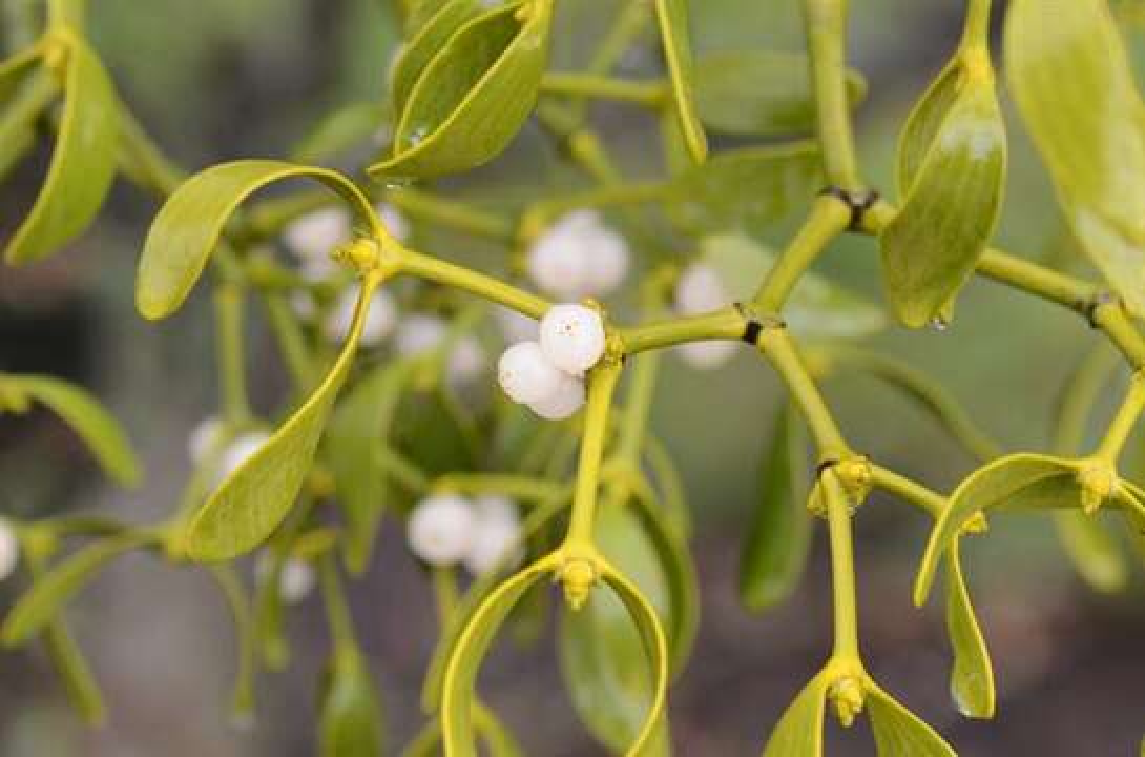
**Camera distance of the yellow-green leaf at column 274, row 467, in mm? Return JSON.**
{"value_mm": 294}

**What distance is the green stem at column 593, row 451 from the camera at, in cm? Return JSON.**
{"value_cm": 29.3}

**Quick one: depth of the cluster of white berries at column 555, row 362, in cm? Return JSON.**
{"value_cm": 31.0}

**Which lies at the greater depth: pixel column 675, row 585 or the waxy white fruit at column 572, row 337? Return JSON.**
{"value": "pixel column 675, row 585"}

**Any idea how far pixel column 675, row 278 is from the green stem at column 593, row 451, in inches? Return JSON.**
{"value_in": 4.8}

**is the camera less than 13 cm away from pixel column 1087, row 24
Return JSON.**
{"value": false}

